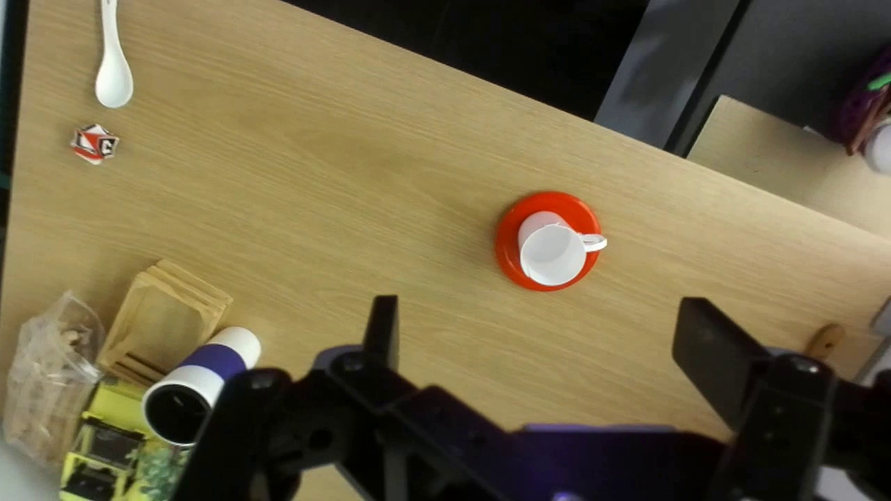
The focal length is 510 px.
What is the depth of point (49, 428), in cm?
71.3
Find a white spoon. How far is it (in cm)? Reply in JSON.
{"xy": [115, 77], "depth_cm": 61.8}
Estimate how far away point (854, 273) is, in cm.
66.7
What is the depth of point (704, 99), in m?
0.75
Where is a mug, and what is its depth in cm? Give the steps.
Pixel: (555, 248)
Endpoints: (518, 234), (583, 265)
Size in pixels = √((583 − 518)² + (265 − 234)²) = 72 px
True size ≈ 8.3 cm
Depth = focal length × true size ÷ size in pixels = 510 × 8.3 ÷ 72 = 58.8 cm
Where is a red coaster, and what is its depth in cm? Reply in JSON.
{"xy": [558, 202], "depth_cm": 64.4}
